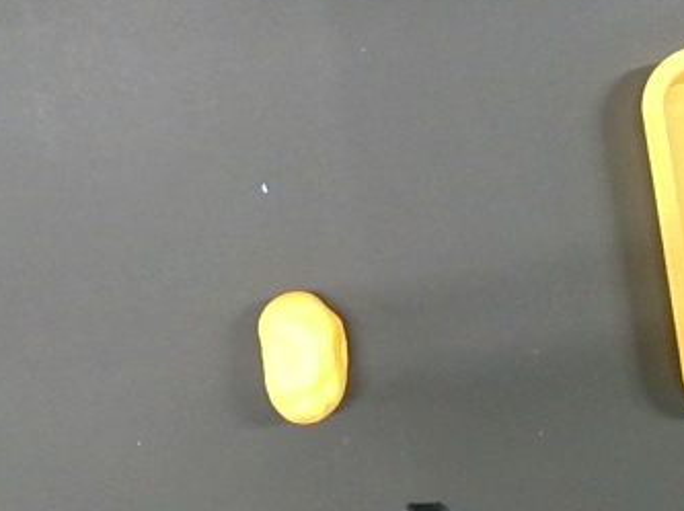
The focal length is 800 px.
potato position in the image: 302,356
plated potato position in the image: plated potato not visible
